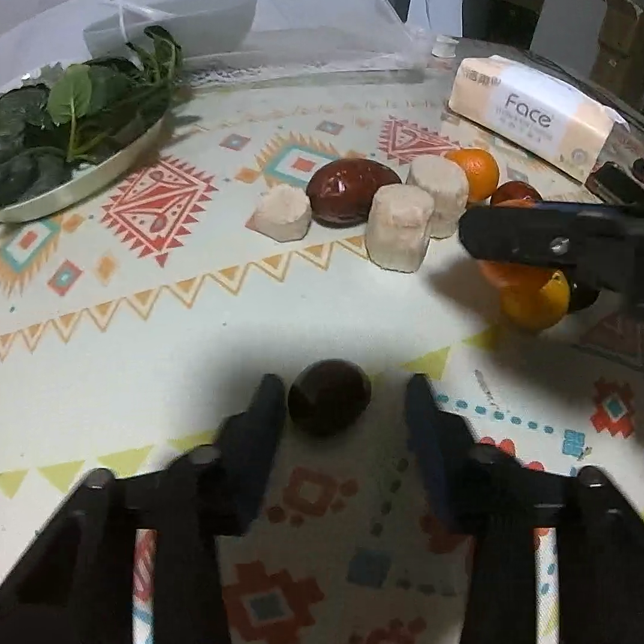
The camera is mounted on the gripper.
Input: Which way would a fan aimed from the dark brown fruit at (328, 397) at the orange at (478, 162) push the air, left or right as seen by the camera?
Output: Right
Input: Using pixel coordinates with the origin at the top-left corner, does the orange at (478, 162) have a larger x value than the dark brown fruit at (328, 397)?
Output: Yes
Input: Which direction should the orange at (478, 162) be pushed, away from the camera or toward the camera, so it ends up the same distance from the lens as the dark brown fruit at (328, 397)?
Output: Toward the camera
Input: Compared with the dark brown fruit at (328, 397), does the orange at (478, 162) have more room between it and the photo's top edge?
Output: No
